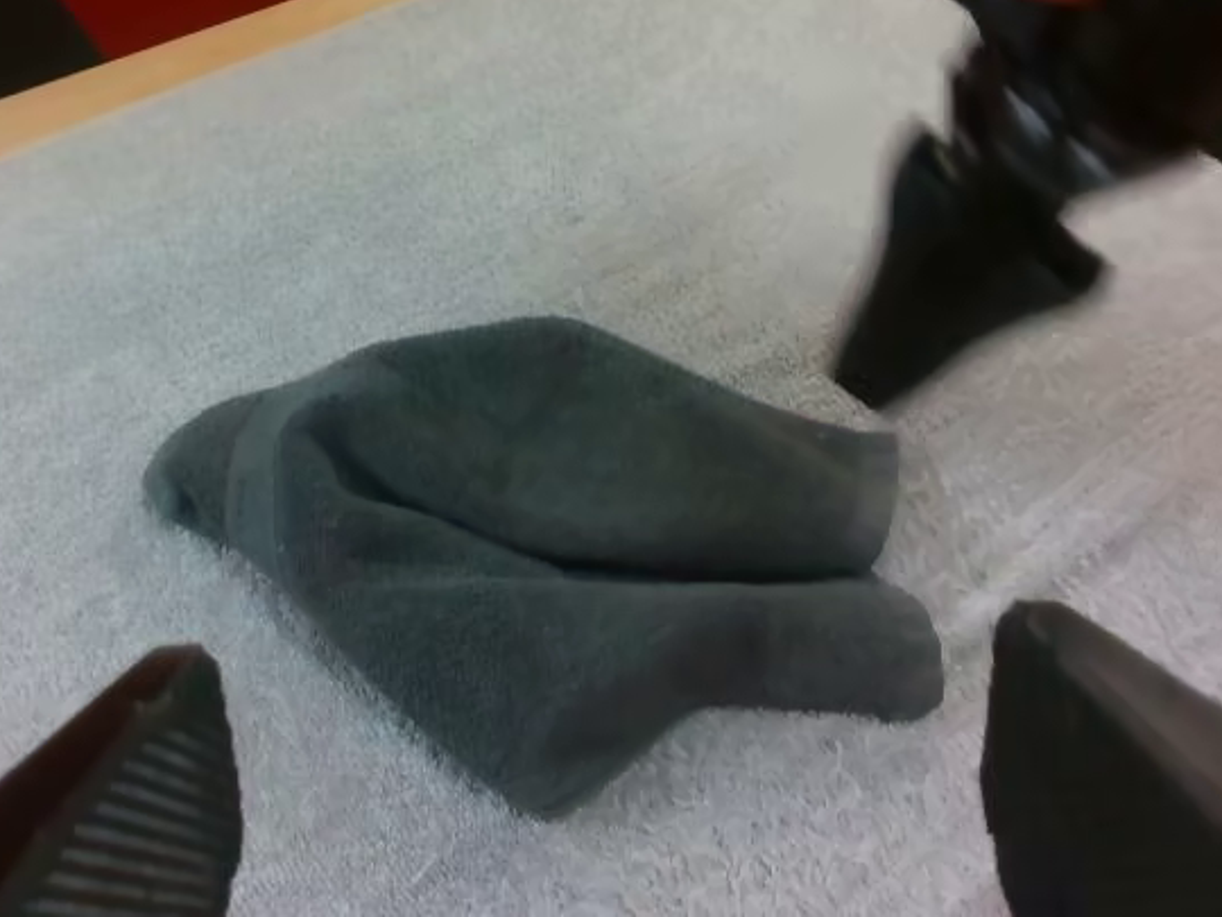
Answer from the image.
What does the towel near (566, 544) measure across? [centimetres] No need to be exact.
15cm
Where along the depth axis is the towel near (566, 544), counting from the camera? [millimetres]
455mm
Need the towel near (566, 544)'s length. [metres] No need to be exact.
0.22m
